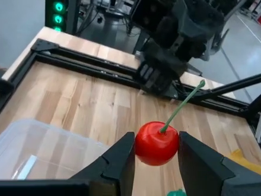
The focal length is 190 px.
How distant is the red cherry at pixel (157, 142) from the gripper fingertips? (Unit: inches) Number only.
0.6
